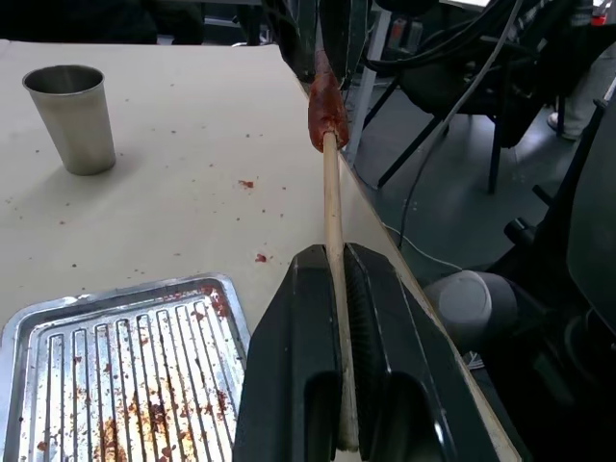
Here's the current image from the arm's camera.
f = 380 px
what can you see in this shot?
A ridged tray with reddish crumbs, a cup, a stick with a reddish-brown piece on its end, black gripper parts, a table, and some cables and dark equipment off to the right.
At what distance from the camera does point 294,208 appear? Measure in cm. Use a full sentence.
Measured from the camera, point 294,208 is 34.0 cm away.
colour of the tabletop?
The tabletop is off-white, with a few reddish specks on it.
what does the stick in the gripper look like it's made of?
It looks like wood.
